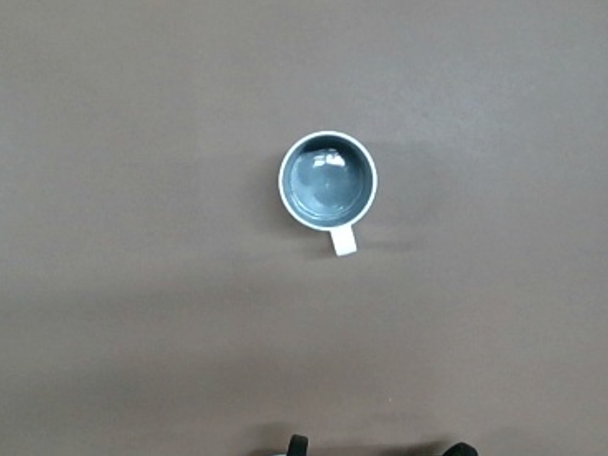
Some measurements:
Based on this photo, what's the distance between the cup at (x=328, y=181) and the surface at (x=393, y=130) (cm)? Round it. 8 centimetres.
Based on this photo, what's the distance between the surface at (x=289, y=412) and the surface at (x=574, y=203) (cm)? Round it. 35 centimetres.
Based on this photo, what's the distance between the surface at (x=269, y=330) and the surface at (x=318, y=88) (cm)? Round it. 24 centimetres.
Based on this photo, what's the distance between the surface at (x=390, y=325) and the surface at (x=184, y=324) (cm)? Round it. 21 centimetres.
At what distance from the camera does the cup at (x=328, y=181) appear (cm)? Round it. 60 centimetres.
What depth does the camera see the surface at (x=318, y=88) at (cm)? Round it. 62 centimetres.
